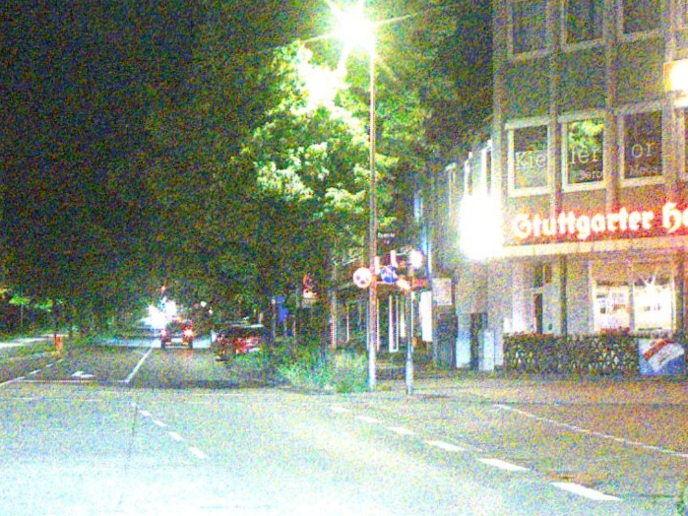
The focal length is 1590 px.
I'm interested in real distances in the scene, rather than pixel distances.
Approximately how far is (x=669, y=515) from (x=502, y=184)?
93.2 feet

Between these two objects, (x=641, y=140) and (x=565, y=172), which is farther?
(x=641, y=140)

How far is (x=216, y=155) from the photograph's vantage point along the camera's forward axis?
134 ft

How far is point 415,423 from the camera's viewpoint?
84.0 feet

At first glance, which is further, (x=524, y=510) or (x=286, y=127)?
(x=286, y=127)

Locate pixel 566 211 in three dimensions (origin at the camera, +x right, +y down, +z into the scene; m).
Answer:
(5.46, -1.10, 40.46)

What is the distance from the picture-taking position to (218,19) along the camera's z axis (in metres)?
41.2

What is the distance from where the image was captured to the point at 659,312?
135 ft

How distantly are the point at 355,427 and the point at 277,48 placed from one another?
15.6 metres

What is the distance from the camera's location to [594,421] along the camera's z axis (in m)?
26.0

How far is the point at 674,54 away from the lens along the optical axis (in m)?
38.5

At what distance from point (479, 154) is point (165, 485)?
31.8 meters

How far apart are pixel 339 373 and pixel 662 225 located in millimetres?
8374

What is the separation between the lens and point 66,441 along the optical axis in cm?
2049

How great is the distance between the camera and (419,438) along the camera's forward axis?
22.4 metres

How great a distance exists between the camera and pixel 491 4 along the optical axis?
41.8m

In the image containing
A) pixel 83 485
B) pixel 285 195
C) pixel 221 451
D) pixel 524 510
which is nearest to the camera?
pixel 524 510

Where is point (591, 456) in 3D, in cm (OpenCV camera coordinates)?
(292, 227, 1942)

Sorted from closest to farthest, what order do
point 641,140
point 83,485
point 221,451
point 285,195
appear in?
1. point 83,485
2. point 221,451
3. point 285,195
4. point 641,140

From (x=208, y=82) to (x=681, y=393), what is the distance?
16.5 meters

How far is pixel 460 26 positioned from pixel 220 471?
1030 inches

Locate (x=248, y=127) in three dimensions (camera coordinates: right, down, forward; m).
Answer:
(-2.43, -3.14, 40.36)
